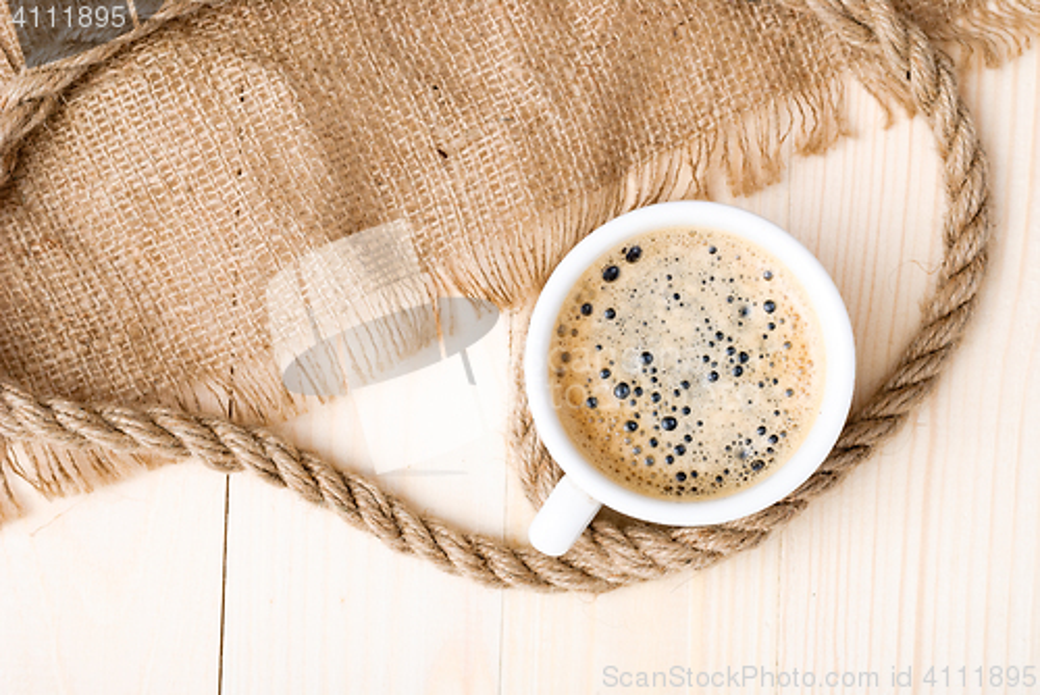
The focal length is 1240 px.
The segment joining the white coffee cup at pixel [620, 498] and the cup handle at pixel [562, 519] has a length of 1.6 centimeters.
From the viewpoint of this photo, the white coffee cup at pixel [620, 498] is 31.0 centimeters away.
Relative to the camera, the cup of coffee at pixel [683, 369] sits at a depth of 31.9 centimeters.
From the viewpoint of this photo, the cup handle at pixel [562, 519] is 31.4 centimeters away.
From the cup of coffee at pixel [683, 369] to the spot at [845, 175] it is 8.0 centimeters.
